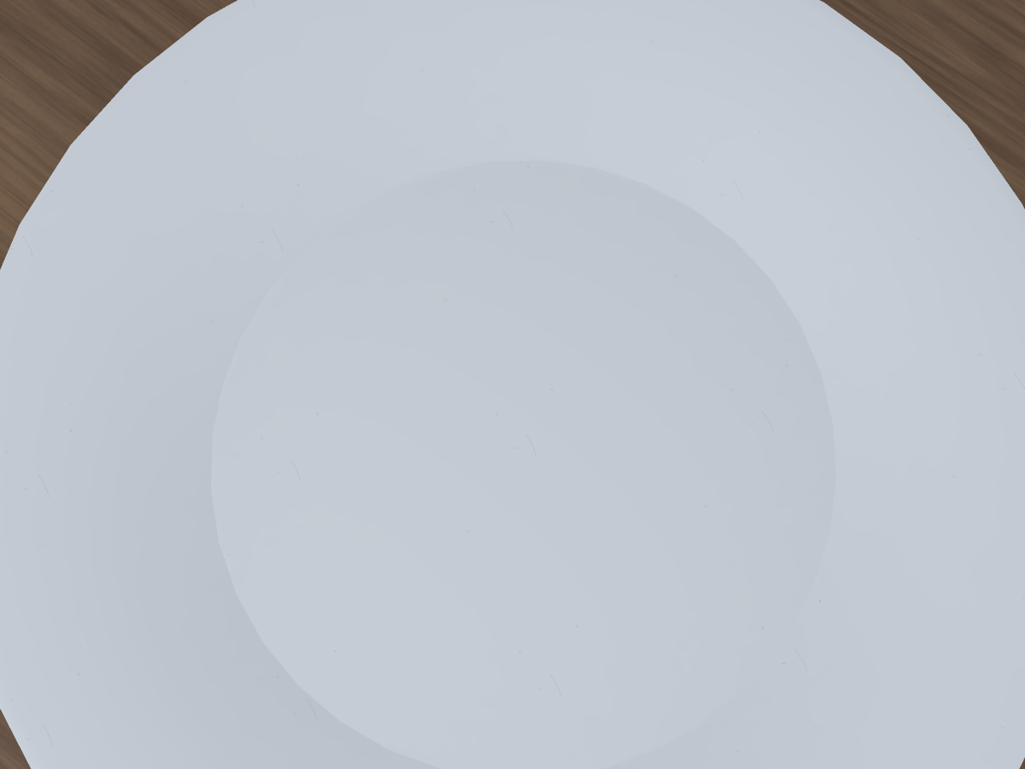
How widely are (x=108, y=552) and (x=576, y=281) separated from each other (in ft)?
0.38

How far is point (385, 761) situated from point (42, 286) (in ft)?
0.40

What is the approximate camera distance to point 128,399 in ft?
1.12

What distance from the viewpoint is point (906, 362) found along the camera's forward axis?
33.8cm

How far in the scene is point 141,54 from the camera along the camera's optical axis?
0.37 m

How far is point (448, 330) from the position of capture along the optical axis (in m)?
0.35

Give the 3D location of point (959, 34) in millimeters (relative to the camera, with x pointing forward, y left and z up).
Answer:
(363, -102, 79)

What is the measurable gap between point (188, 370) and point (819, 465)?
0.14 meters

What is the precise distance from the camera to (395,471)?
0.34 m

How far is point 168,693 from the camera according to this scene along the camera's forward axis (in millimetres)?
327

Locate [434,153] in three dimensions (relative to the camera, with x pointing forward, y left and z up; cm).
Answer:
(35.5, 1.7, 5.1)

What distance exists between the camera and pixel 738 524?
1.108 feet

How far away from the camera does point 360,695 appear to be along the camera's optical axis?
333 mm

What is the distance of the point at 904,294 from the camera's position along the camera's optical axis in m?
0.34

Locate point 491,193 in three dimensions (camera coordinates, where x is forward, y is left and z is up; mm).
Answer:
(354, 5, 42)

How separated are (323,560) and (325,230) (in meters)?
0.07

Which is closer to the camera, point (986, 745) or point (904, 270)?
point (986, 745)

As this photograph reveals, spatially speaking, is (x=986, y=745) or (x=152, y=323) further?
(x=152, y=323)

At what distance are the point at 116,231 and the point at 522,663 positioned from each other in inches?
4.98

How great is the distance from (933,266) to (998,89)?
0.05 metres
